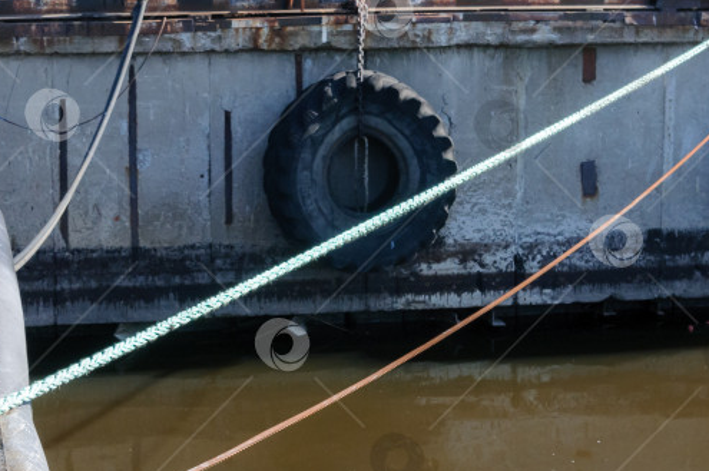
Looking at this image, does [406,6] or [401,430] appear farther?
[406,6]

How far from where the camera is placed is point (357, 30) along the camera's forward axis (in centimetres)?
764

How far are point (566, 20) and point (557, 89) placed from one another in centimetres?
44

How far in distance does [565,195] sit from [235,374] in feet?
7.95

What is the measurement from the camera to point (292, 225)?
7.62m

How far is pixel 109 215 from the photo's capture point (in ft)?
25.5

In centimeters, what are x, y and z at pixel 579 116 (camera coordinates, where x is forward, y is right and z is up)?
(565, 101, 53)

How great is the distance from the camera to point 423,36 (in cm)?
778

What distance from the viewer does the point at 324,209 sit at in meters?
7.63

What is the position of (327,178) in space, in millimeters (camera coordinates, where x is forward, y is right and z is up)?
(7692, -167, 351)

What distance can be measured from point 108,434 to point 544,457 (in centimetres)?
233

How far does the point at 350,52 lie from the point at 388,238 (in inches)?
46.3

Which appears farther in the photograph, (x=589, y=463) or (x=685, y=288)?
(x=685, y=288)

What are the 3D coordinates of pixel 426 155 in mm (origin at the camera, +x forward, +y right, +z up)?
(7623, 435, 487)

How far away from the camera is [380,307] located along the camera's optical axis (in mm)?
7965

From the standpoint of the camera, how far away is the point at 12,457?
9.70ft

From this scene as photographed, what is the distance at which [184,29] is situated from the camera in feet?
25.0

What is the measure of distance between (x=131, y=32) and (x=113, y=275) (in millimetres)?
1499

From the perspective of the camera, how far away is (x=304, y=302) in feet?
25.9

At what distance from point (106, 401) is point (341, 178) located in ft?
6.53
